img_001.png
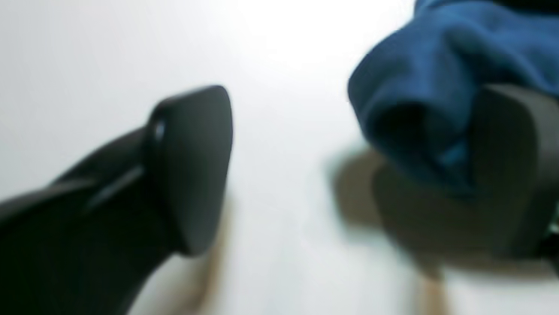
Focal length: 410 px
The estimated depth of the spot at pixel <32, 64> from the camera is 6.4 inches.
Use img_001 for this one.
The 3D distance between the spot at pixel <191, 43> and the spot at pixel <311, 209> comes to 3.0 inches.
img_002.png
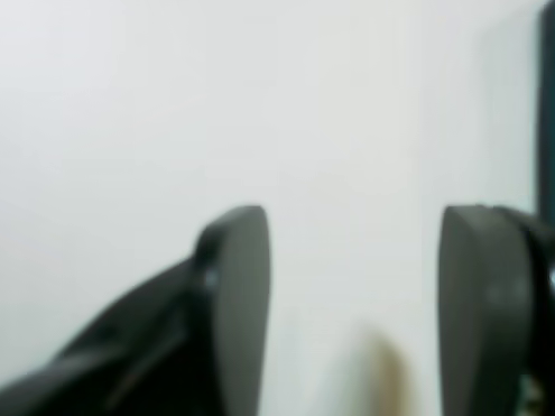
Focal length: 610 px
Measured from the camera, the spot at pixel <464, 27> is 6.6 inches away.
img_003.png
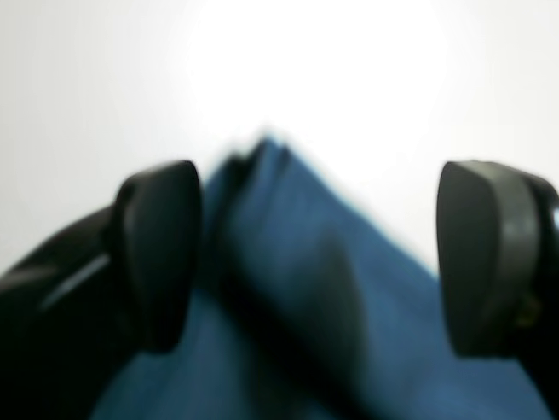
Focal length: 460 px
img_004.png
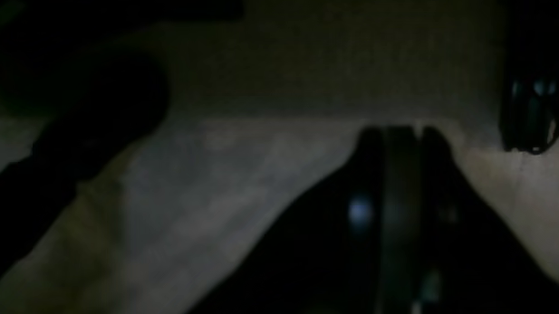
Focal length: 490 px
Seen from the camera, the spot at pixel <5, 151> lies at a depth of 15.1 inches.
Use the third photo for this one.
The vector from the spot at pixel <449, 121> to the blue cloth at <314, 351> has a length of 4.5 inches.
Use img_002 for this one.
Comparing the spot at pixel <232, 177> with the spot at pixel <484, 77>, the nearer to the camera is the spot at pixel <232, 177>.
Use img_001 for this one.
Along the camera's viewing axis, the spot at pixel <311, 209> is 6.1 inches out.
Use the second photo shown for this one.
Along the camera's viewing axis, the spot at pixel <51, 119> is 5.0 inches out.
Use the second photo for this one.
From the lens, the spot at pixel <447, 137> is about 6.4 inches away.
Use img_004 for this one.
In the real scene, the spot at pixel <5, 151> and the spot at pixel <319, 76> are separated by 9.0 inches, point to point.
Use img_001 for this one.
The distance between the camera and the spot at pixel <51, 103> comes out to 6.4 inches.
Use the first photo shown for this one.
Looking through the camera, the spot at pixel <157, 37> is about 6.4 inches away.
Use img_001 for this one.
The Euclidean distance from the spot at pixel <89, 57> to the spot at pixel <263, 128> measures 2.7 inches.
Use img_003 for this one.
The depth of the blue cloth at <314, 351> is 6.4 inches.
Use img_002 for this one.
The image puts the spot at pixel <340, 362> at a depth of 5.5 inches.
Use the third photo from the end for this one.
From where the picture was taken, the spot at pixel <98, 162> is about 5.1 inches away.
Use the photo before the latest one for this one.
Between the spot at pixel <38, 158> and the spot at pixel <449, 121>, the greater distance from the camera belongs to the spot at pixel <449, 121>.
